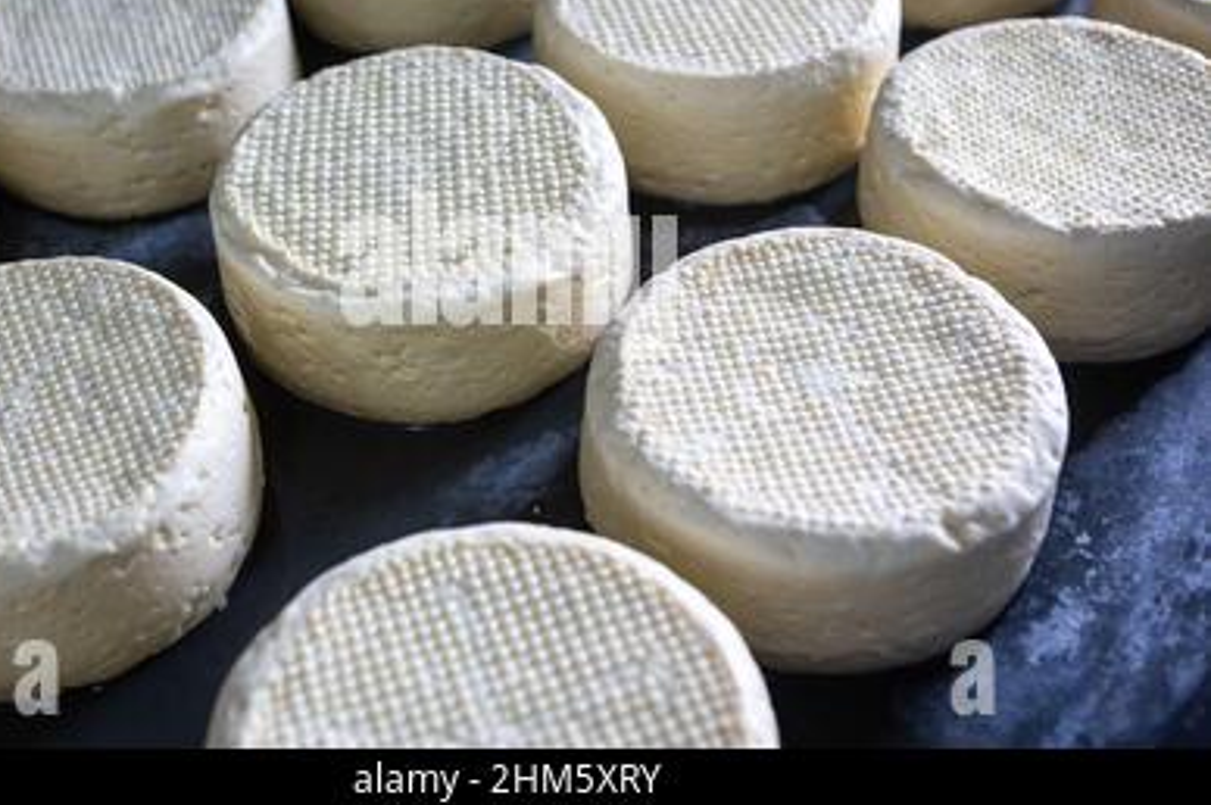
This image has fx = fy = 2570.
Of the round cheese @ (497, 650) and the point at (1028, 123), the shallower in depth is the round cheese @ (497, 650).
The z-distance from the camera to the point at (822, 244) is 65.5 cm.
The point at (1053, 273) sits 66.0 cm from the camera.
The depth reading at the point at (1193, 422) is 66.1 cm.
